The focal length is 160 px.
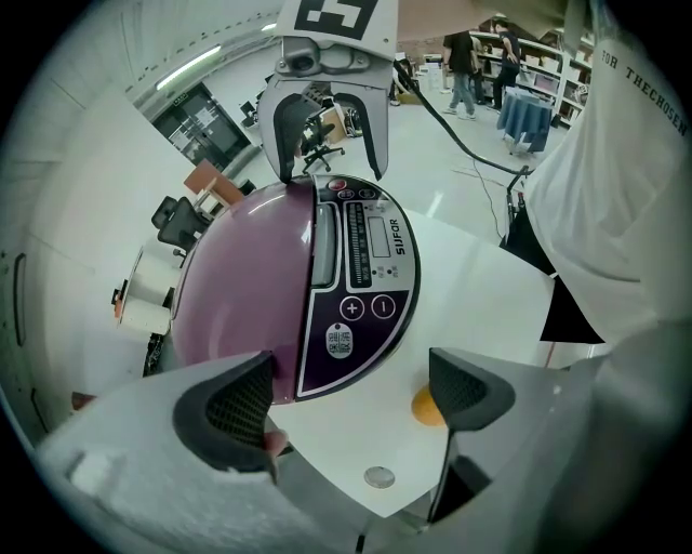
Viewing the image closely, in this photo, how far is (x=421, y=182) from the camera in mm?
1361

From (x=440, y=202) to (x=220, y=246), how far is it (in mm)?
1525

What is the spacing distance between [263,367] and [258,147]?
5.233 m

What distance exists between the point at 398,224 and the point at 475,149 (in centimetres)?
229.0

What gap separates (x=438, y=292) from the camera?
0.282 meters

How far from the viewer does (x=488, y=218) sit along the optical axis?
102.1 centimetres

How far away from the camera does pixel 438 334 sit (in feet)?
0.835

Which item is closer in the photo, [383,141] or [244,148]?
[383,141]

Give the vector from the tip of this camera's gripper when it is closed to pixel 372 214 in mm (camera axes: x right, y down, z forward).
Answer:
(13, -103, 24)

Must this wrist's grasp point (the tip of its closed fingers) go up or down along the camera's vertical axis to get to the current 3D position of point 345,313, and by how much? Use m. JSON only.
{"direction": "up", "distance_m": 0.027}

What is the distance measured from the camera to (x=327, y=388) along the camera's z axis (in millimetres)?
90

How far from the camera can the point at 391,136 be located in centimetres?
181.5

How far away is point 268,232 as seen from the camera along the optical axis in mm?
127

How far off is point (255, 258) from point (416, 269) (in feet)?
0.381

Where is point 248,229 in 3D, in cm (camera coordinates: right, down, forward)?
(-8.0, -3.4, 11.5)

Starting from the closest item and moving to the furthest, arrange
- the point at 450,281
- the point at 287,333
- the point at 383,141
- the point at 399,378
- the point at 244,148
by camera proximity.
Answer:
the point at 287,333, the point at 383,141, the point at 399,378, the point at 450,281, the point at 244,148

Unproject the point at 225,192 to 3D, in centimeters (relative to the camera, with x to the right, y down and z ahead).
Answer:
(-173.7, -113.6, 184.1)

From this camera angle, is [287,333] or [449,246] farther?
[449,246]

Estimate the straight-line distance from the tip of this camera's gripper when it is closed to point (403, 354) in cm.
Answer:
19.8

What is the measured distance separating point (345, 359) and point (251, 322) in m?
0.064

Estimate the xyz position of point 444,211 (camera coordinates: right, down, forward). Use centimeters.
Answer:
(78.9, -49.8, 117.4)

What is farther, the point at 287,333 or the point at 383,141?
the point at 383,141

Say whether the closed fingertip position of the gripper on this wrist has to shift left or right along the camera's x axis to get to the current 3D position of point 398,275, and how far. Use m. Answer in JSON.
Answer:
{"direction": "right", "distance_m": 0.027}

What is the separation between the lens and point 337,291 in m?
0.106

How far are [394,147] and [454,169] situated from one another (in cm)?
82.3

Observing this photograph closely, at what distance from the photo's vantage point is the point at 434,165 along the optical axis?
1393 millimetres

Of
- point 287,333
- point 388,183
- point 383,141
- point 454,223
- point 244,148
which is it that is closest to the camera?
point 287,333
